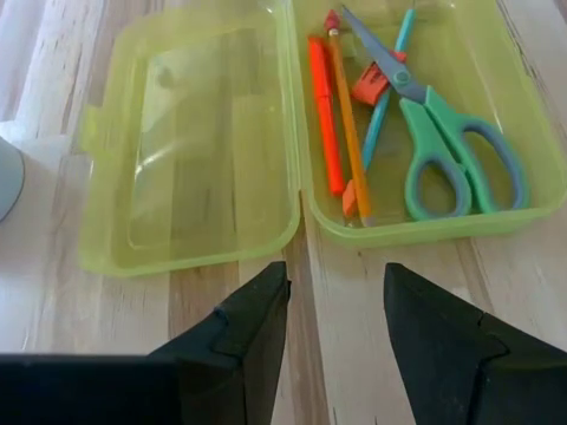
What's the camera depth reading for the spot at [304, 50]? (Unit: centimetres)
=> I'd estimate 30.7 cm.
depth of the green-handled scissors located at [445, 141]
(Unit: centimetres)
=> Depth: 24.2 cm.
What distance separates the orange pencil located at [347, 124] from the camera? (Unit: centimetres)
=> About 25.3 cm.
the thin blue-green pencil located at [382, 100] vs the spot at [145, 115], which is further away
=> the spot at [145, 115]
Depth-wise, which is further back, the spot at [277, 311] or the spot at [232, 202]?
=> I think the spot at [232, 202].
